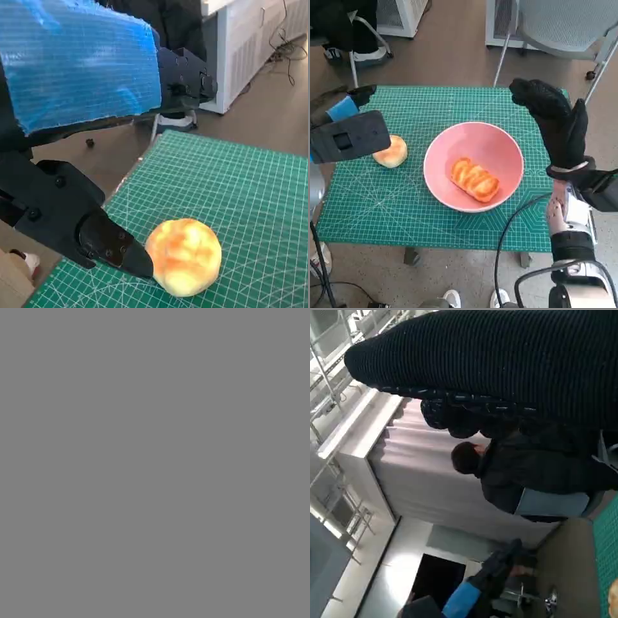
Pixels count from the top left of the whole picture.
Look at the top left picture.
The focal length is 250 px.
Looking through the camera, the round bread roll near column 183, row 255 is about 23.6 cm away.
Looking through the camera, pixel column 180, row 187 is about 36.4 cm away.
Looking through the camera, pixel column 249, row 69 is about 186.8 cm away.
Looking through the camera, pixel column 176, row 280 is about 23.1 cm away.
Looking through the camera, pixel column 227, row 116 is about 166.8 cm away.
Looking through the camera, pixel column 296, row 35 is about 237.6 cm away.
